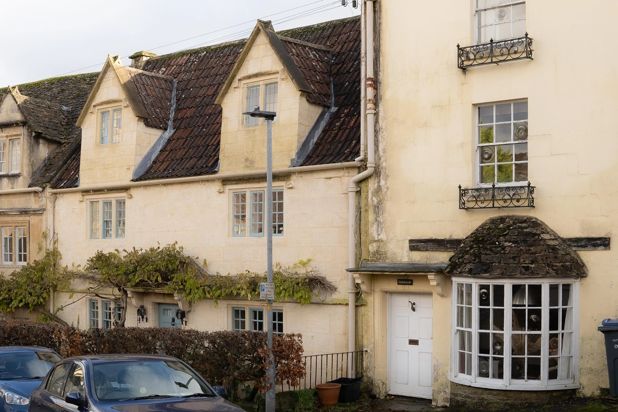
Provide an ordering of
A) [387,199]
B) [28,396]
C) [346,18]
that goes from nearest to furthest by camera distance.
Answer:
[28,396]
[387,199]
[346,18]

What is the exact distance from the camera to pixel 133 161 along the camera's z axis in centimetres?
2514

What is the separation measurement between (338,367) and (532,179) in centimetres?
596

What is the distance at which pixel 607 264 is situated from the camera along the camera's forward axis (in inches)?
653

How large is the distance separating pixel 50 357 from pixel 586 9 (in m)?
12.3

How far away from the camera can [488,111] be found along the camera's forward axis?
1829 cm

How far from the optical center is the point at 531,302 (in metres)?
16.8

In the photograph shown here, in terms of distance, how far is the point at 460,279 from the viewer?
56.8 feet

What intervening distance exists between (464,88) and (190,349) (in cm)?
778

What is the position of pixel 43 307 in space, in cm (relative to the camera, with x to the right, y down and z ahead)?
(-817, 314, 2724)

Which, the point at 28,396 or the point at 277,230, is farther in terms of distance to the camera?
the point at 277,230

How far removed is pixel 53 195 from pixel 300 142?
9.68 meters

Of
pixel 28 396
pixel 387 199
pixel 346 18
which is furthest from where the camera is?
pixel 346 18

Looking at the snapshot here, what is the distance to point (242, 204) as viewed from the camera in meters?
22.5

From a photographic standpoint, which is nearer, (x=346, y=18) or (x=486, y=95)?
(x=486, y=95)

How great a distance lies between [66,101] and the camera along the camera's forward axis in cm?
3168

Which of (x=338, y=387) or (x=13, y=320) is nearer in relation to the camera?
(x=338, y=387)

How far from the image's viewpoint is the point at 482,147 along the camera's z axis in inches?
721

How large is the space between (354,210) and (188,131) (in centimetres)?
728

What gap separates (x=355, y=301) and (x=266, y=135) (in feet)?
15.7

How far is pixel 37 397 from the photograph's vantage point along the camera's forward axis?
13.3 m

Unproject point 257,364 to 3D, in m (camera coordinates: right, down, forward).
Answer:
(-1.02, 3.09, 17.59)

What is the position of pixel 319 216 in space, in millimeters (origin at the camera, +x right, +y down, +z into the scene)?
(239, 243, 20623)
